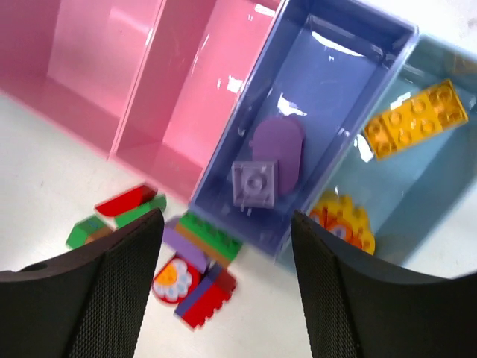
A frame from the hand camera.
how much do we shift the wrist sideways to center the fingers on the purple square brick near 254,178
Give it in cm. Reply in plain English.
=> Just about 1.8 centimetres right.
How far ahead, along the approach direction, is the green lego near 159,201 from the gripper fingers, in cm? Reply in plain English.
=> Roughly 9.3 centimetres ahead of the tips.
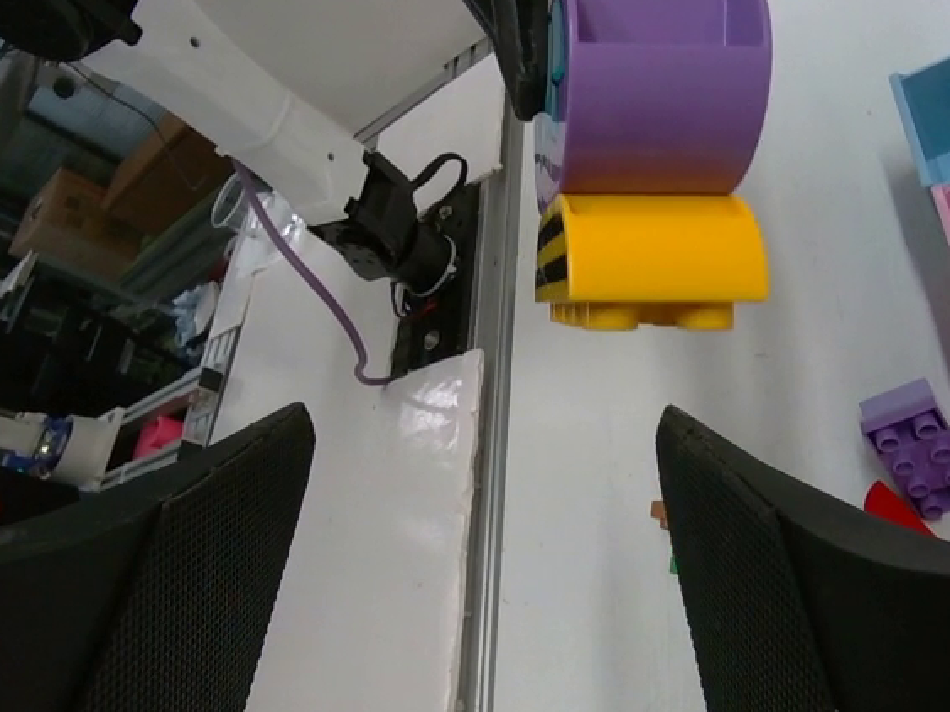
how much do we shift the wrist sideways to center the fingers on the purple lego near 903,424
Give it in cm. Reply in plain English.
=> Just about 17.7 centimetres right.
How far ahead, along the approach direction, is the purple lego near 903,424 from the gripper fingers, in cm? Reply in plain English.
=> Roughly 7.4 centimetres ahead of the tips.
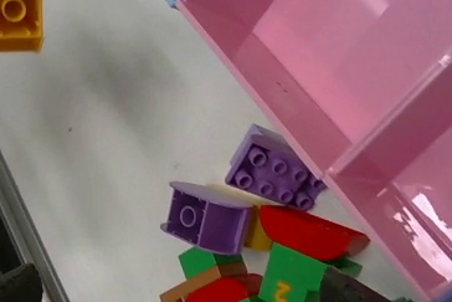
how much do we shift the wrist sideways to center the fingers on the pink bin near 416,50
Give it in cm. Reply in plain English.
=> Just about 12.7 centimetres right.
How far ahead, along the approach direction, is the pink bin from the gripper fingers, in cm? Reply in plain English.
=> Roughly 16.7 centimetres ahead of the tips.
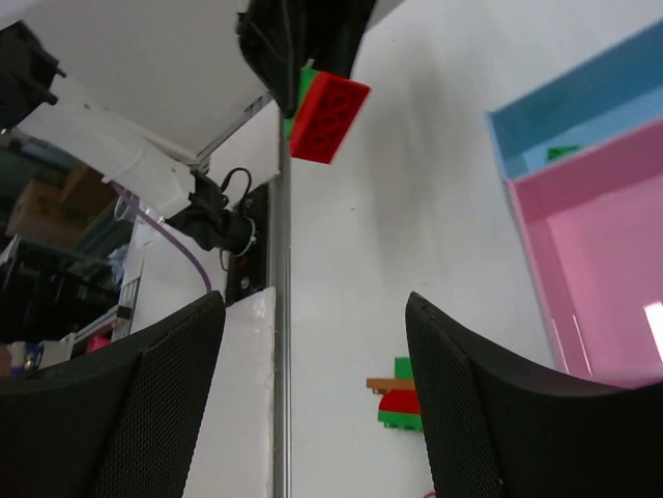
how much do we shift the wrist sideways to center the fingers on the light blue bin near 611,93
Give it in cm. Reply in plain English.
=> Just about 23.4 centimetres right.
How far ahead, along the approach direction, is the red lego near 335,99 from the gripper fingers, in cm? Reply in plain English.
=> Roughly 15.7 centimetres ahead of the tips.
